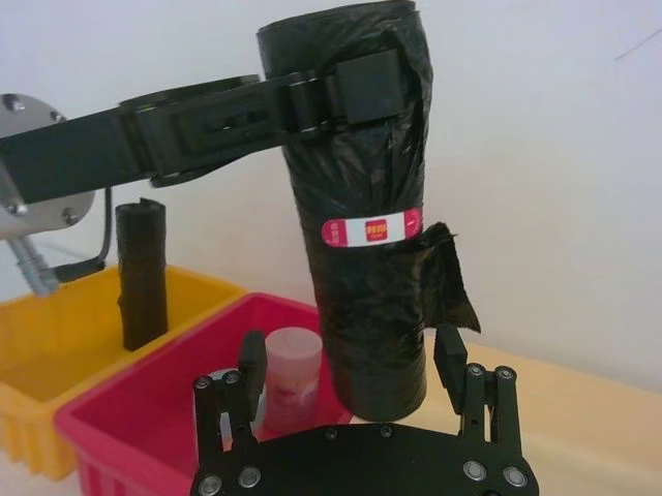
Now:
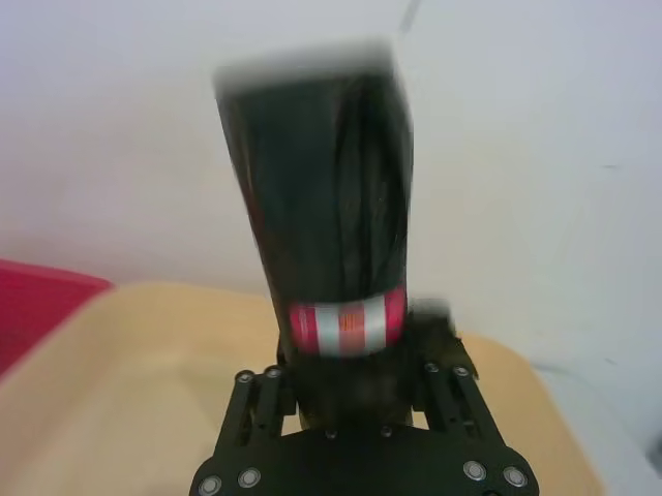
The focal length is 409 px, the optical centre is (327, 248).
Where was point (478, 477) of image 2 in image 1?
on the gripper
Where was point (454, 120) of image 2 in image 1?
out of view
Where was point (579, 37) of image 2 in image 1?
out of view
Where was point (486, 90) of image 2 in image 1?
out of view
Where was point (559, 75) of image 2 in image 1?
out of view
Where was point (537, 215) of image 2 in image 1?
out of view
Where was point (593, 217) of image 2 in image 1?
out of view
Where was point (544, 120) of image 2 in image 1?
out of view
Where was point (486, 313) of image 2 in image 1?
out of view
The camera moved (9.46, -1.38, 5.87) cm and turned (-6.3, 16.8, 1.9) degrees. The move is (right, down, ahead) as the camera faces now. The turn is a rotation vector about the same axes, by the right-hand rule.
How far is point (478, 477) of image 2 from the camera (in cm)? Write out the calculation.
Match in image 1: it moves with the camera, so can't triangulate
Depth: about 9.6 cm
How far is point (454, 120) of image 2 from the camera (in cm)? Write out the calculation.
Match in image 1: out of view, so can't triangulate
Depth: about 27.8 cm
